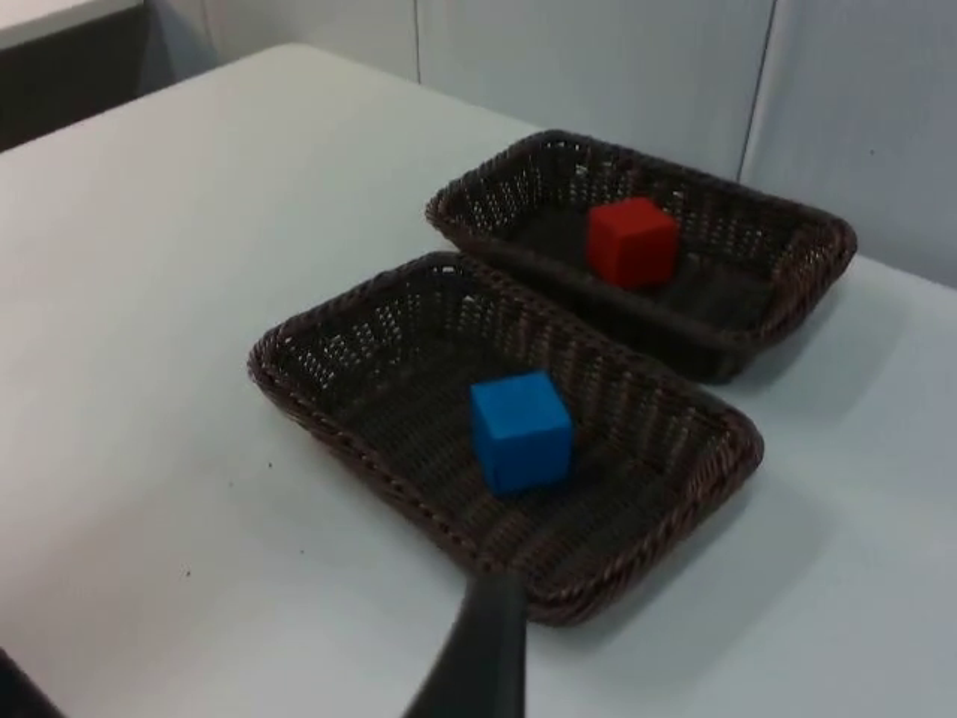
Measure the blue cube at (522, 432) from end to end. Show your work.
Real size ≈ 7.0 cm
Edges: (510, 376), (534, 488)
Size in the image = √((534 - 510)² + (488 - 376)²) = 115 px
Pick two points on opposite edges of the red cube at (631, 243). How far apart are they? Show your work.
Real size ≈ 6.8 cm
Edges: (588, 243), (678, 243)
Size in the image = 678 - 588 = 90 px
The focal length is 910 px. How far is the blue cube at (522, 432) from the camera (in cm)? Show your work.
Depth = focal length × real size / size in the image = 910 × 7.0 / 115 = 55.4 cm
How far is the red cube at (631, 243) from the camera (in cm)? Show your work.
Depth = focal length × real size / size in the image = 910 × 6.8 / 90 = 68.8 cm
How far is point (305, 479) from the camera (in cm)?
58.6
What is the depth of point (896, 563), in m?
0.534
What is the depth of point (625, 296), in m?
0.618
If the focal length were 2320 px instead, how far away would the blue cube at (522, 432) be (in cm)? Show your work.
Depth = focal length × real size / size in the image = 2320 × 7.0 / 115 = 141.2 cm
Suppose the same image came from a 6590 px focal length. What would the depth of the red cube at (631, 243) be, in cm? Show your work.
Depth = focal length × real size / size in the image = 6590 × 6.8 / 90 = 497.9 cm
